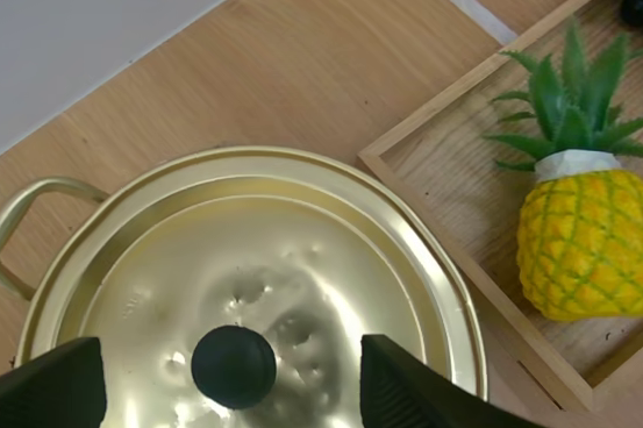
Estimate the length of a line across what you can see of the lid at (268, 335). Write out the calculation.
Physical span ~ 16.9 cm
Opposite edges: (23, 335), (479, 335)
Span in pixels = 479 - 23 = 456 px
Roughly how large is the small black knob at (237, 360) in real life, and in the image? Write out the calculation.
Physical span ~ 2.3 cm
Opposite edges: (215, 400), (253, 332)
Span in pixels = sqrt((253 - 215)**2 + (400 - 332)**2) = 78 px
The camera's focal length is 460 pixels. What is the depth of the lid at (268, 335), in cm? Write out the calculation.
Distance from the camera = focal length * physical span / span in pixels = 460 * 16.9 / 456 = 17.0 cm
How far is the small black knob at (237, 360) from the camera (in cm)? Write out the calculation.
Distance from the camera = focal length * physical span / span in pixels = 460 * 2.3 / 78 = 13.6 cm
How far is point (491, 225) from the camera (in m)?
0.237
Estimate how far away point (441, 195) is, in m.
0.243
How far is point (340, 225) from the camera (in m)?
0.179
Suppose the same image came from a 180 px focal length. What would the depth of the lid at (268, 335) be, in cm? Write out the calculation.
Distance from the camera = focal length * physical span / span in pixels = 180 * 16.9 / 456 = 6.7 cm
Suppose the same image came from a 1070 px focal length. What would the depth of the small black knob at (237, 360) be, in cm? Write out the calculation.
Distance from the camera = focal length * physical span / span in pixels = 1070 * 2.3 / 78 = 31.6 cm
